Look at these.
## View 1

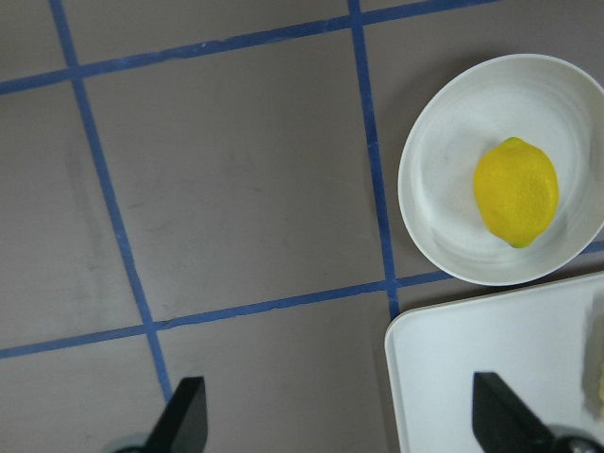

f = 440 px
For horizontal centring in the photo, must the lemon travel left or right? left
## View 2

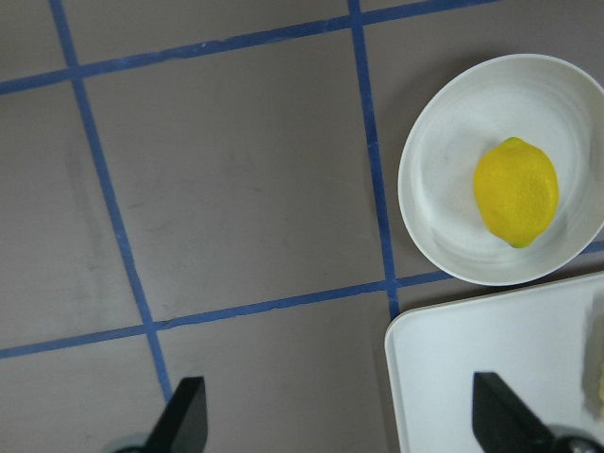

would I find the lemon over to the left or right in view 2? right
